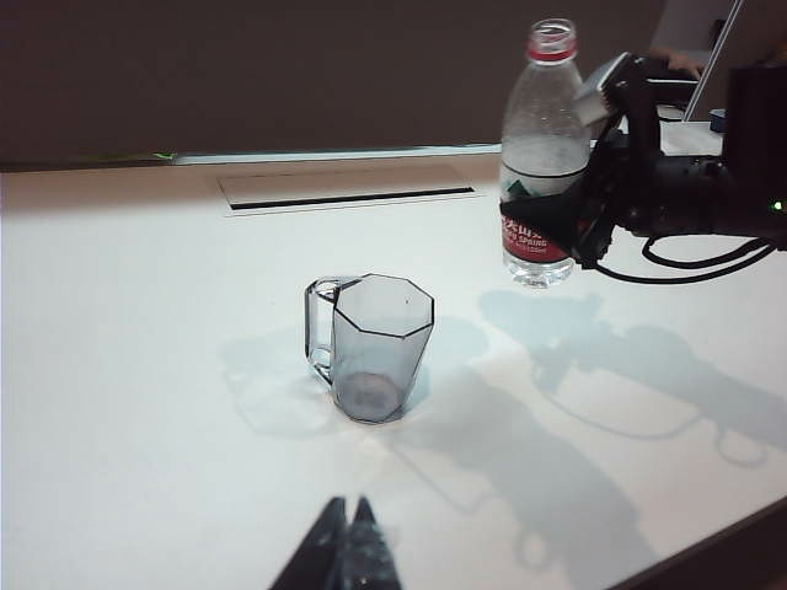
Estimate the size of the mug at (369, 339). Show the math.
Real size ≈ 12.3 cm
Opposite edges: (369, 274), (369, 422)
Size in pixels = 422 - 274 = 148 px
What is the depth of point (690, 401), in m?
0.552
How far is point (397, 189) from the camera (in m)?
0.853
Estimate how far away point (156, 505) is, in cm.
38.1
